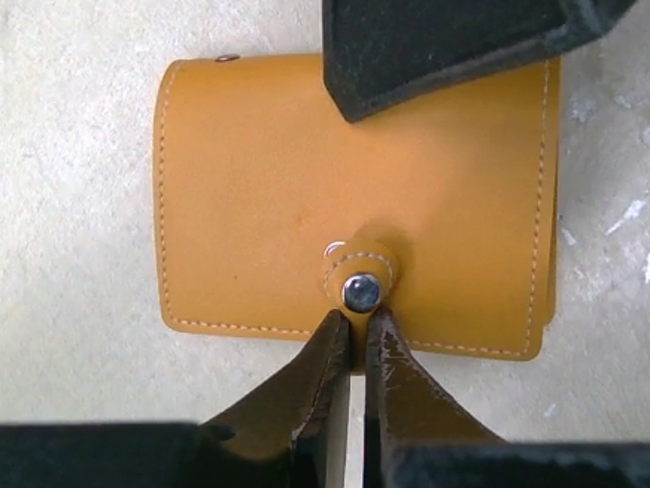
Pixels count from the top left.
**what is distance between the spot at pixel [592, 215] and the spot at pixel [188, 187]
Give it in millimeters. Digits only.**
111

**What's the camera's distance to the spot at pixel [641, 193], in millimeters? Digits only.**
152

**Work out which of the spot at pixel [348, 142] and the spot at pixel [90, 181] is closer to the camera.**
spot at pixel [348, 142]

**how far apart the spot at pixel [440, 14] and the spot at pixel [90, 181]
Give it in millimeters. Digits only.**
130

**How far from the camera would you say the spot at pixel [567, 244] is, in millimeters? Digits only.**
159

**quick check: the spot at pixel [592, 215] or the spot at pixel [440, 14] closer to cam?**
spot at pixel [440, 14]

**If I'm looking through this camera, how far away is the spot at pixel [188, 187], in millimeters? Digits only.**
155

